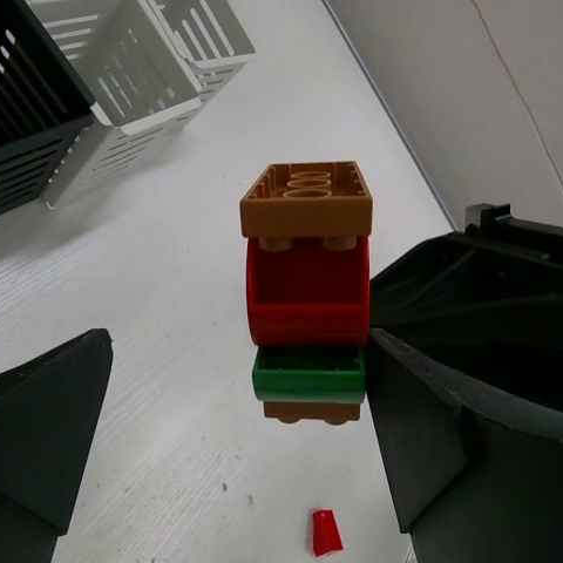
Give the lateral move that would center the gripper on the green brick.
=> Right 1.6 cm.
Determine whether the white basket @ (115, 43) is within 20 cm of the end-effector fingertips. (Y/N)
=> N.
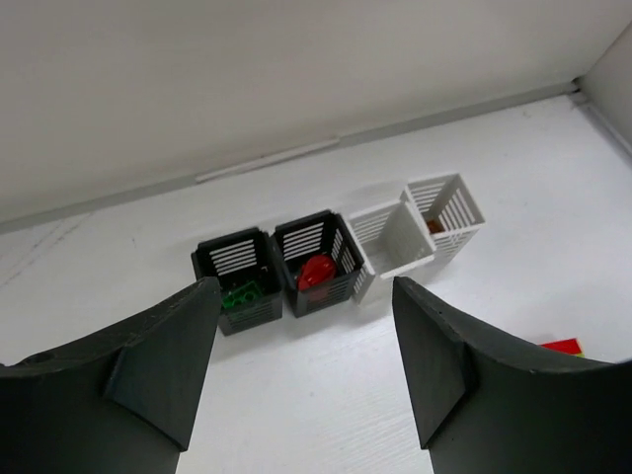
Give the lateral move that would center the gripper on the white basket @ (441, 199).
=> Right 17.7 cm.
